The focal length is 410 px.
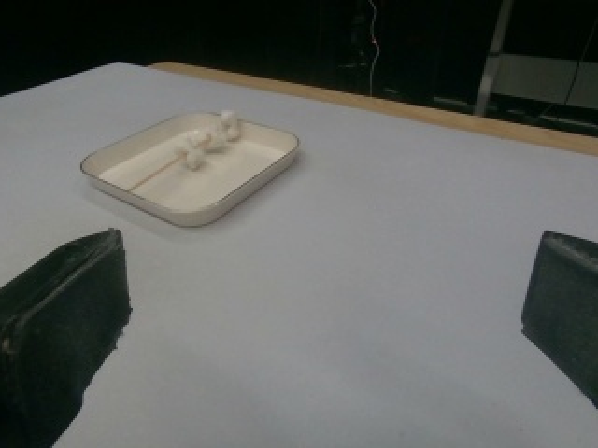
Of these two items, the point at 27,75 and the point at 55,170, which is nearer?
the point at 55,170

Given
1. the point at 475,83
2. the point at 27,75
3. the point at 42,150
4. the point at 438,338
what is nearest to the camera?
the point at 438,338

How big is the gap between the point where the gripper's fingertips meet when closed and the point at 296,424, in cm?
10.2

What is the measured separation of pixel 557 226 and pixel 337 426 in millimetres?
213

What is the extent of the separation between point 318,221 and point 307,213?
1.2 centimetres

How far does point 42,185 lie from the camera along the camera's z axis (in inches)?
13.47

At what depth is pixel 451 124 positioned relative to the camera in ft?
1.556

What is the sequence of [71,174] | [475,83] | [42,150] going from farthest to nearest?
[475,83] > [42,150] > [71,174]

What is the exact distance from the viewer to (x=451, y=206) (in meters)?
0.308

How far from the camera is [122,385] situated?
0.190 m

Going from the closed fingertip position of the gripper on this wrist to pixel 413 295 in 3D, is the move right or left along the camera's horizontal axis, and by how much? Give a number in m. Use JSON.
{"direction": "right", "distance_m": 0.061}

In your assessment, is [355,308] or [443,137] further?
[443,137]

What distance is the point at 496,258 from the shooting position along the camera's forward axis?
260 millimetres

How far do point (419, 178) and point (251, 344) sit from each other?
20.7 centimetres

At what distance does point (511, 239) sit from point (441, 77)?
163.9 cm

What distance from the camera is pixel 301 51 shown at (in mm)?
1601

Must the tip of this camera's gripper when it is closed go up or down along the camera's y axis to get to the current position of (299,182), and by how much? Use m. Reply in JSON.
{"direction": "up", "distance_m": 0.042}

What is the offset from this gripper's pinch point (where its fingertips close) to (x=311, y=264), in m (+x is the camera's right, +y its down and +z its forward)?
(0.003, 0.019, 0.146)

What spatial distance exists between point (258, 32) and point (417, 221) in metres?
1.345

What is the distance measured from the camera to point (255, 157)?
0.375 m

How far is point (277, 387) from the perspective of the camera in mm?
190

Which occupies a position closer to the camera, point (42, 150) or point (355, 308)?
point (355, 308)

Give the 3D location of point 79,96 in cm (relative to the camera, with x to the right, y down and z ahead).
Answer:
(-29.7, -17.3, 53.4)

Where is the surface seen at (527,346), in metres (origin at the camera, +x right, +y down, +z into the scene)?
(0.114, 0.061, 0.206)

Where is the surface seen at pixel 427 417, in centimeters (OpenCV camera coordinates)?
(5.5, 8.4, 17.8)

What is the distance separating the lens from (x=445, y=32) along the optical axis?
1620mm

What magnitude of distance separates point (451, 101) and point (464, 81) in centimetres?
9.6
